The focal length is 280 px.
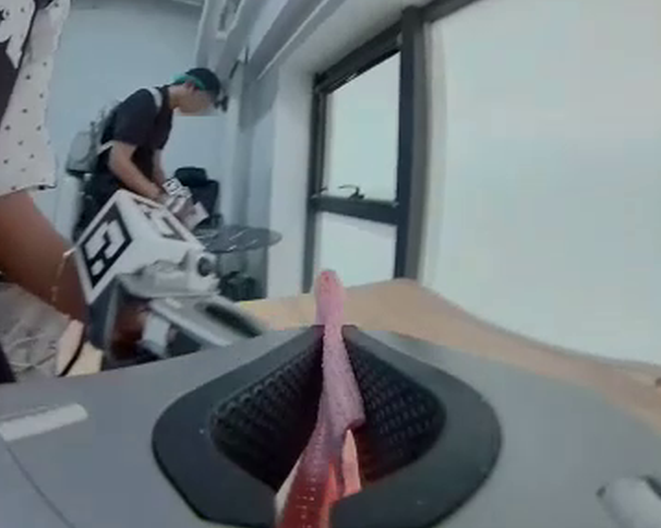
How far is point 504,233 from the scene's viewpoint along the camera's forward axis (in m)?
0.825

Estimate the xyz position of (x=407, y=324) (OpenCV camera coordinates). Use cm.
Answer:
(14.5, 11.8, 53.7)

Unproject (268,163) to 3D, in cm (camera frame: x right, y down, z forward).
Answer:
(-40.3, -63.4, 168.0)

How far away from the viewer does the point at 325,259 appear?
180.8 centimetres

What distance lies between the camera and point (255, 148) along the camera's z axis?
189.4cm

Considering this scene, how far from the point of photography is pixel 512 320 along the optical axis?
2.817 feet

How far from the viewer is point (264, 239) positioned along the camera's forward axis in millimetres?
1472

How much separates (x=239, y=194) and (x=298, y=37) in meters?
1.361

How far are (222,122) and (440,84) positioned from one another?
2.040 metres

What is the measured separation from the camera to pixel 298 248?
184.9cm

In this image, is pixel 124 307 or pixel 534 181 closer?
pixel 124 307

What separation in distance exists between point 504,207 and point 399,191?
0.408 metres

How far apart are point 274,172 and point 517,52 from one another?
1405 mm

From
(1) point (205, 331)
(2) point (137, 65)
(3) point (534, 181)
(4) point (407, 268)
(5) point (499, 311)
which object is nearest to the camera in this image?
(1) point (205, 331)

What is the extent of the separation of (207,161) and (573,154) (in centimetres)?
253.6

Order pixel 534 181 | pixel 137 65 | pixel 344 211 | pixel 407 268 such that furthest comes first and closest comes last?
pixel 137 65, pixel 344 211, pixel 407 268, pixel 534 181

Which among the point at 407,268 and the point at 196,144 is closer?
the point at 407,268

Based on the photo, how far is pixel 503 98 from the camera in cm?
70.6

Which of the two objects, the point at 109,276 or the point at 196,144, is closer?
the point at 109,276

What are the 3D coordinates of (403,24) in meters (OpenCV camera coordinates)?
(0.308, -0.953, 0.845)

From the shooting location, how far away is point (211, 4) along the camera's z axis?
0.963 m

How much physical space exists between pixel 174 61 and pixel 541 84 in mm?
2702

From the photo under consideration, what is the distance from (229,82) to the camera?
75.40 inches
